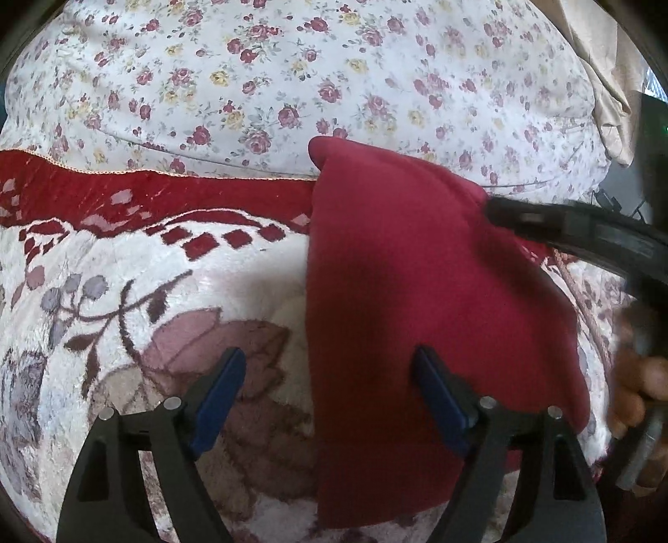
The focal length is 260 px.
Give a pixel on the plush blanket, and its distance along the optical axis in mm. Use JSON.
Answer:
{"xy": [125, 293], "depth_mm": 146}

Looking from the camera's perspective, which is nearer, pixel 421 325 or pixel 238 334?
pixel 421 325

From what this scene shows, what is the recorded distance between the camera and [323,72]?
244 mm

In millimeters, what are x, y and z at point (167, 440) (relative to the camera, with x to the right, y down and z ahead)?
(-46, 45, 51)

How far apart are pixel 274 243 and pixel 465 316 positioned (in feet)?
0.519

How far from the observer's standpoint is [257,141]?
0.275 metres

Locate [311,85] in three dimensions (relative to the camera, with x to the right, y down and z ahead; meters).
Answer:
(-0.024, -0.241, 0.249)

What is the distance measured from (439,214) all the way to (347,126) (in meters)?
0.200

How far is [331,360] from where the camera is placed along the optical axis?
0.113 meters

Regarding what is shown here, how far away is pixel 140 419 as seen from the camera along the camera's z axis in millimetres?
58

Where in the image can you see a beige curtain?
(606, 63)

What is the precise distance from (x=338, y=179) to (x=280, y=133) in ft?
0.533

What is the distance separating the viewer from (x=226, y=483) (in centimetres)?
9.1

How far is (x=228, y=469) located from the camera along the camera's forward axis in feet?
0.316

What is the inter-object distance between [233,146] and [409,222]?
9.74 inches

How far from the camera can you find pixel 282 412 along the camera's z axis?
12.5cm

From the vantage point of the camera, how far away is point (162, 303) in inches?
5.92

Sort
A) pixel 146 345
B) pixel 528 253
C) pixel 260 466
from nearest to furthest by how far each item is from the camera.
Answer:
pixel 260 466 < pixel 146 345 < pixel 528 253

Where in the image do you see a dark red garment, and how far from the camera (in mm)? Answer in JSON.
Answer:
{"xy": [418, 293], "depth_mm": 124}

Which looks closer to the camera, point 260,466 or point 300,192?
point 260,466
